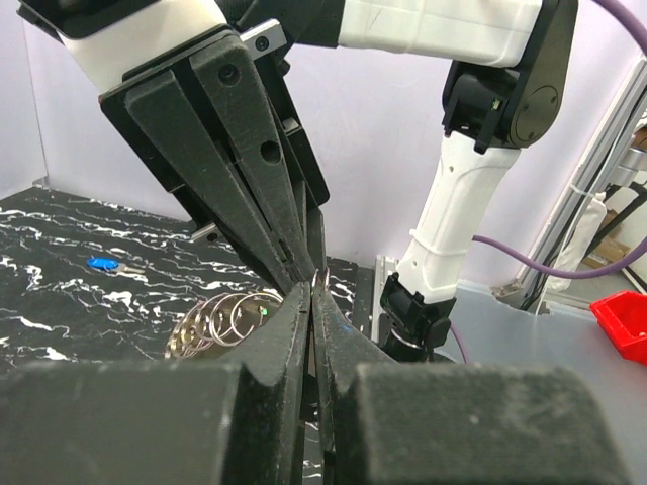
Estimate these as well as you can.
**Question:** What's the camera's distance to the point at (x=325, y=198)?
**Answer:** ~22.3 cm.

**Question:** I'd like the distance from the camera to the point at (x=620, y=199).
**Answer:** ~174.5 cm.

**Question:** Depth of the point at (x=563, y=241) from the viewer?
**Answer:** ~71.5 cm.

**Question:** Looking at this photo, what's the depth of the point at (x=74, y=21)?
**Answer:** ~13.2 cm.

**Question:** Which is closer to where the photo was taken from, the point at (x=517, y=353) or the point at (x=304, y=194)?
**Answer:** The point at (x=304, y=194).

**Question:** Is the point at (x=618, y=53) more than 100 cm from where the picture was taken? Answer yes or no.
**Answer:** No.

